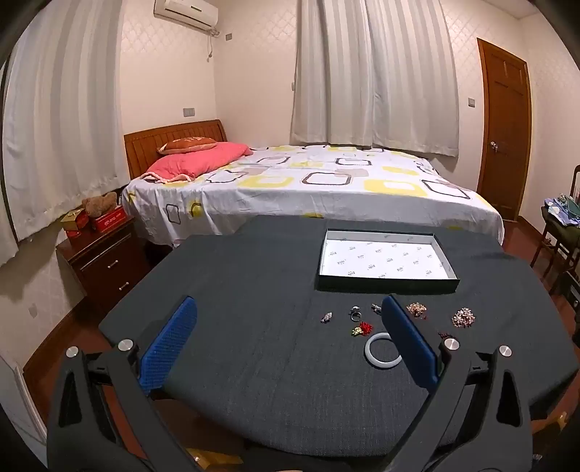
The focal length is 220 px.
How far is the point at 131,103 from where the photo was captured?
1129 mm

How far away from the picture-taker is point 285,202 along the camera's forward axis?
0.88 m

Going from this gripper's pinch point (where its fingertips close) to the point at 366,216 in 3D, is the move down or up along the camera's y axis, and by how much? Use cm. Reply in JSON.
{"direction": "up", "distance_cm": 10.4}

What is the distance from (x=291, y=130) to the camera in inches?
81.79

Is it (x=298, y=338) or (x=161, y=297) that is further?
(x=161, y=297)

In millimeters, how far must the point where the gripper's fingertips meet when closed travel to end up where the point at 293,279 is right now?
373

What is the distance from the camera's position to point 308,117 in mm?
1925

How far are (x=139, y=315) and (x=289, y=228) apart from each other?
52.9 centimetres

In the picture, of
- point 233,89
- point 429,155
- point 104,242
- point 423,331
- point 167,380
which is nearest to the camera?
point 423,331

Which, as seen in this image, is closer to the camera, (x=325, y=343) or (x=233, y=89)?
(x=325, y=343)

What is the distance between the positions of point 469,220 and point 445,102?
1.61m

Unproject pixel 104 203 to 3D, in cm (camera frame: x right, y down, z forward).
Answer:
(-95.4, -16.2, 84.9)

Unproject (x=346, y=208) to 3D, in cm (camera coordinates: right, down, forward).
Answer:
(20.9, -9.7, 80.9)

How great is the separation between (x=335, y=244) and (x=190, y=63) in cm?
227.3

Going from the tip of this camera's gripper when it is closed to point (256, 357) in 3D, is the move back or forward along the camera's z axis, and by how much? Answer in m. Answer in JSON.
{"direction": "forward", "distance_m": 0.192}

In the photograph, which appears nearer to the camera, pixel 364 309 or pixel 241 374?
pixel 241 374

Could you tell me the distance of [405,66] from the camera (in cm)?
139.9

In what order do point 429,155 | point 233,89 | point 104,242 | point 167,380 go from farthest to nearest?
point 233,89
point 429,155
point 104,242
point 167,380

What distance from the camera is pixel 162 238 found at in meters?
1.13

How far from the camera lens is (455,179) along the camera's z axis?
5.939ft

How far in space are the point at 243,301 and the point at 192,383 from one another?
0.673 feet

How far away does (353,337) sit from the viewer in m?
0.35

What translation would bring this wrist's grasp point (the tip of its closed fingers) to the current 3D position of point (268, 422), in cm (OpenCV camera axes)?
(-2.9, 21.8, 9.2)

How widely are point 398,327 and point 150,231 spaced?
4.510 feet

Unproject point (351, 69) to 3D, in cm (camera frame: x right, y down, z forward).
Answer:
(56.7, -151.4, 157.9)

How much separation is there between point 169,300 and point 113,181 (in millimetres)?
1108

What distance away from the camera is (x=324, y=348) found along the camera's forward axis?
333mm
